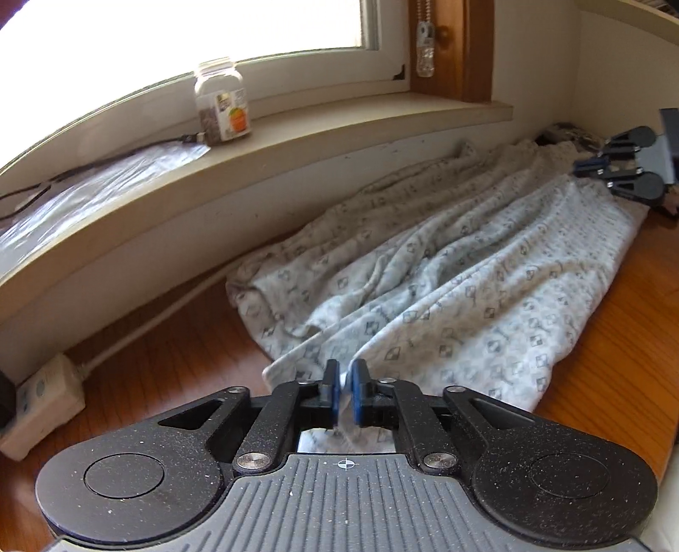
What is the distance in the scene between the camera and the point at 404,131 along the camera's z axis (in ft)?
1.04

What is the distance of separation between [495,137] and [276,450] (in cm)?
61.3

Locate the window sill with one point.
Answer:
(339, 122)

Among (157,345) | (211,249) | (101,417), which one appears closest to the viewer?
(101,417)

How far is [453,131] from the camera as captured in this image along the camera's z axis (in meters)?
0.42

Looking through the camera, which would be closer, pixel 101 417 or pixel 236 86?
pixel 101 417

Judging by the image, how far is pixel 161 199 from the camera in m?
0.20

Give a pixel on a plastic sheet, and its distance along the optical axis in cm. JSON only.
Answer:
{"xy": [85, 191], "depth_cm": 19.4}

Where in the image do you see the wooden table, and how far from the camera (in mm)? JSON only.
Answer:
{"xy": [615, 339], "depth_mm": 200}

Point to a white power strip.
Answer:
(43, 399)

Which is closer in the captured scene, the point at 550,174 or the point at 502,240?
the point at 502,240

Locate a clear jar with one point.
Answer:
[223,101]

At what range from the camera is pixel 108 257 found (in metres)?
0.21

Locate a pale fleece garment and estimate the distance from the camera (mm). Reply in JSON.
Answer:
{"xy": [445, 288], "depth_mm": 229}

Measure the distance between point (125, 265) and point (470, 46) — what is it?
49.8 cm

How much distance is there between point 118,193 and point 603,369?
0.41 m

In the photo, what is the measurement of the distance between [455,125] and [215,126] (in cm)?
29.5

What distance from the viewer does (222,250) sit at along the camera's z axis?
0.29m

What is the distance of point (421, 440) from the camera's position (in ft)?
0.21

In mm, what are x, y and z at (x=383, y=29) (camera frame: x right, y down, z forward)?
(55, -382, 359)

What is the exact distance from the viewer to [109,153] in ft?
0.81

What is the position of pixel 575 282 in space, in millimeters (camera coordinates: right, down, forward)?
(221, -1, 248)

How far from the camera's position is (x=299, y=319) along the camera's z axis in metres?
0.23
